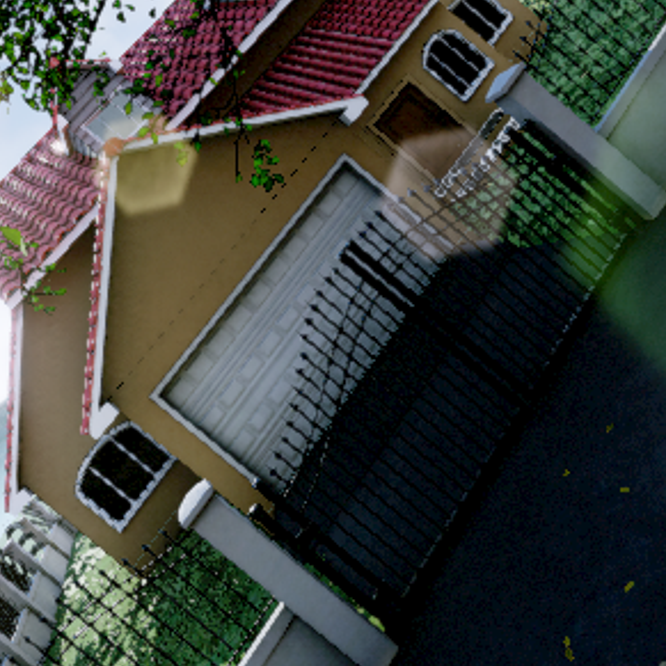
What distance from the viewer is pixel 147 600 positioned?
16185mm

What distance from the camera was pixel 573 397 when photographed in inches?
323

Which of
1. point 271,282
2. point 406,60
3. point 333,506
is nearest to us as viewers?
point 333,506

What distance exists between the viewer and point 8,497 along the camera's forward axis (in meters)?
16.3

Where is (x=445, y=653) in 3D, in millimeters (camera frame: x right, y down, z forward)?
(949, 2721, 7401)

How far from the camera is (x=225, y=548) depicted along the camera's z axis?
7.55m

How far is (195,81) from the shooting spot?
17298 mm

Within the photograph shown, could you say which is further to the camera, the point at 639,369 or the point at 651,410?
the point at 639,369

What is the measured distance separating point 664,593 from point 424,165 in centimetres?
1271

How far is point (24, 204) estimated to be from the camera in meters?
18.5

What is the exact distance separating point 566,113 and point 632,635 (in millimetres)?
5565

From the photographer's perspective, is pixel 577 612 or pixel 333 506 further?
pixel 333 506

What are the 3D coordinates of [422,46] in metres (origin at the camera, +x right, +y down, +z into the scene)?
(2.19, -7.04, 17.10)

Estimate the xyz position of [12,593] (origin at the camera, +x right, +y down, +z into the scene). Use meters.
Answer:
(-9.34, 7.23, 22.52)

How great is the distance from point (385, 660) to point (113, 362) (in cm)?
583

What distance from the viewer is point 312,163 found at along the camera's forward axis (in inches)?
485

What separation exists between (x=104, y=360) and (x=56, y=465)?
6.57m

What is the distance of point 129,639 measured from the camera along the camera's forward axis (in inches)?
608

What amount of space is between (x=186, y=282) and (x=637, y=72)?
284 inches

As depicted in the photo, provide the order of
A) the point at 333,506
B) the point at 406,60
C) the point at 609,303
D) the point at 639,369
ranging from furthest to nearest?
the point at 406,60 > the point at 333,506 > the point at 609,303 > the point at 639,369

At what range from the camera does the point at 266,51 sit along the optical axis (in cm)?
1814

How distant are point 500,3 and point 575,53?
5127 millimetres

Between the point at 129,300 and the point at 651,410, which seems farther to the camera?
the point at 129,300
